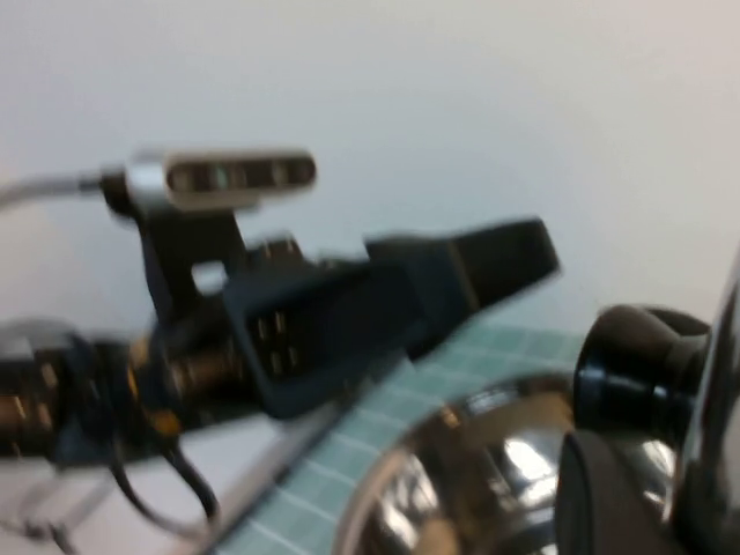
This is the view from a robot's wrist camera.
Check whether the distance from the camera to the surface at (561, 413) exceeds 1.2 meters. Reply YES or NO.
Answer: NO
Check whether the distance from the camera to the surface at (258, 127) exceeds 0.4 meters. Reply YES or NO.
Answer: YES
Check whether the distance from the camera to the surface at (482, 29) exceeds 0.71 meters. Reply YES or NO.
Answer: NO
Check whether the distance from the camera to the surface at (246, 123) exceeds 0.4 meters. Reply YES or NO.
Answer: YES
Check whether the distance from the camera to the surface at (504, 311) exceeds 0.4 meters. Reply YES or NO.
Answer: YES
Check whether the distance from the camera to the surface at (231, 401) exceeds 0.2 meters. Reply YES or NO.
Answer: YES
